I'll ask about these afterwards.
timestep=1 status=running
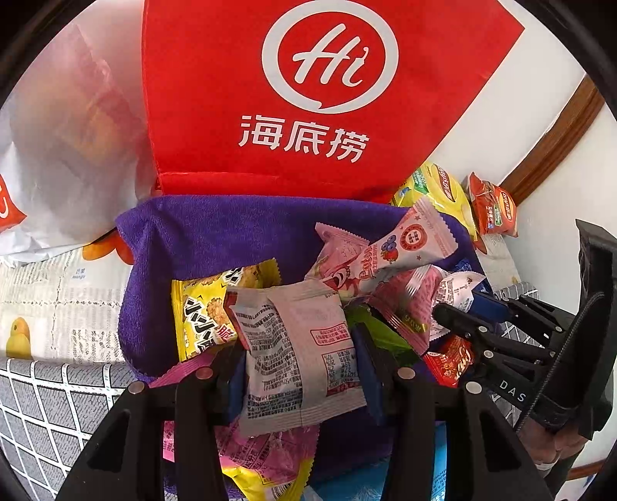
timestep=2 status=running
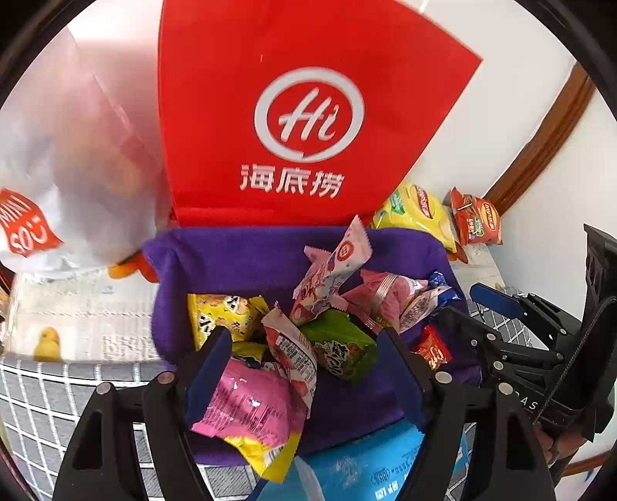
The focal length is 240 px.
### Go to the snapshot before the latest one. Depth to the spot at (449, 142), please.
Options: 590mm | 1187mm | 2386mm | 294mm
294mm

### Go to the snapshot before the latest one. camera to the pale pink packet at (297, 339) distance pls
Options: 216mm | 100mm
100mm

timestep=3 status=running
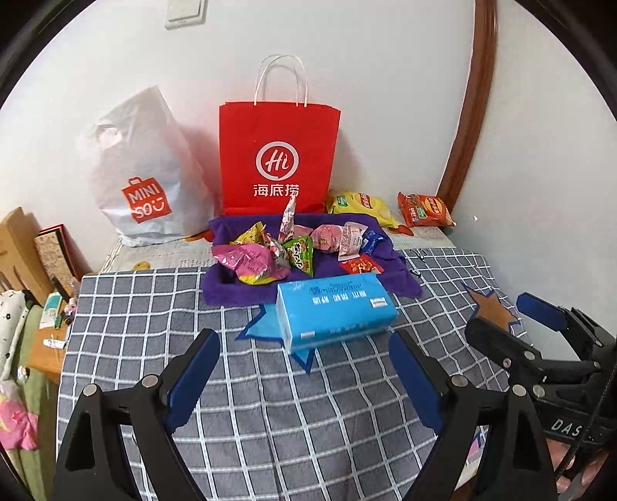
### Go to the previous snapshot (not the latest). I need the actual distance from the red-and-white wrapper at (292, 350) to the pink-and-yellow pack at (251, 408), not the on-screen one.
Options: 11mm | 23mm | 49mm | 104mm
49mm

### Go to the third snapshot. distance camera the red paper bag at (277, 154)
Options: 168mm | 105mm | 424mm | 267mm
424mm

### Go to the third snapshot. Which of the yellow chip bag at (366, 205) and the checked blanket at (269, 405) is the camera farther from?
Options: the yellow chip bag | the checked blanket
the yellow chip bag

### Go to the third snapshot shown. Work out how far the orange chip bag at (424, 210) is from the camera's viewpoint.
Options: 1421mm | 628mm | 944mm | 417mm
628mm

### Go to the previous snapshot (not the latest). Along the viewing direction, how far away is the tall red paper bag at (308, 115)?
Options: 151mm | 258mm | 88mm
151mm

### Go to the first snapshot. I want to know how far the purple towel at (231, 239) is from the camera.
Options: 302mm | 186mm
186mm

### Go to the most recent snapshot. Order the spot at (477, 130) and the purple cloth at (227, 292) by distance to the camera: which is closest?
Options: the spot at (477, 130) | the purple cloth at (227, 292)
the purple cloth at (227, 292)

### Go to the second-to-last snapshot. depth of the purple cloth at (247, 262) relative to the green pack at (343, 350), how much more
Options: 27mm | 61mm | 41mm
61mm

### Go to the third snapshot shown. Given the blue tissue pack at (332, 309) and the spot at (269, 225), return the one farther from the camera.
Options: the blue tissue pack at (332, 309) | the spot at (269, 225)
the spot at (269, 225)

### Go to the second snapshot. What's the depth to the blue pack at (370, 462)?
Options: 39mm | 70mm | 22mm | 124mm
124mm

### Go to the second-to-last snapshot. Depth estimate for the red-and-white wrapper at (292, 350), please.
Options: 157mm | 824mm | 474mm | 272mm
157mm

